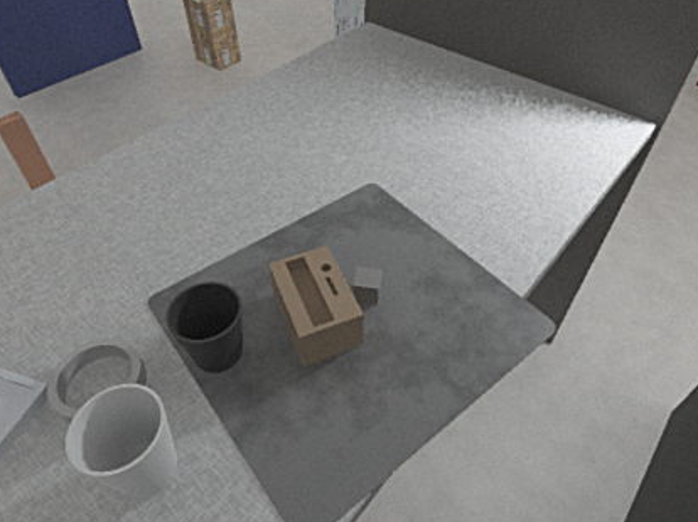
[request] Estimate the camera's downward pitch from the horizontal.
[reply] 49 deg
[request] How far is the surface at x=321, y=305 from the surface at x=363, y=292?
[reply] 6 cm
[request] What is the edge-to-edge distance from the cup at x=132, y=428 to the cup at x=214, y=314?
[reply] 6 cm
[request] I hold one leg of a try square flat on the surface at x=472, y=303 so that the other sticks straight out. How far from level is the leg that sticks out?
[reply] 90 deg
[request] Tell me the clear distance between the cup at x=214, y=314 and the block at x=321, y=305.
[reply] 5 cm
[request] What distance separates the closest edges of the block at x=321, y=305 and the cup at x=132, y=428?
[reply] 15 cm
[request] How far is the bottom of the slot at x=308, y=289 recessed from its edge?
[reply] 2 cm
